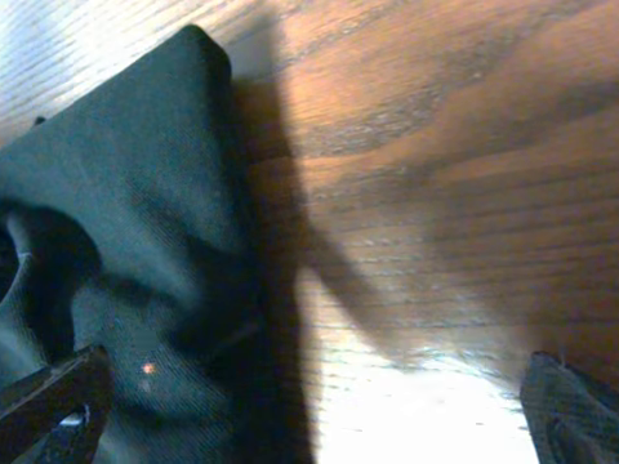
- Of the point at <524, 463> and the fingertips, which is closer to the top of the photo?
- The fingertips
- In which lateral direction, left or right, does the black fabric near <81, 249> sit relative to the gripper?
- Left
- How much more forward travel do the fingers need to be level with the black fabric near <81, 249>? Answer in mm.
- Approx. 67 millimeters
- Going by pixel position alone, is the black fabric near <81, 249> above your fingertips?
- Yes
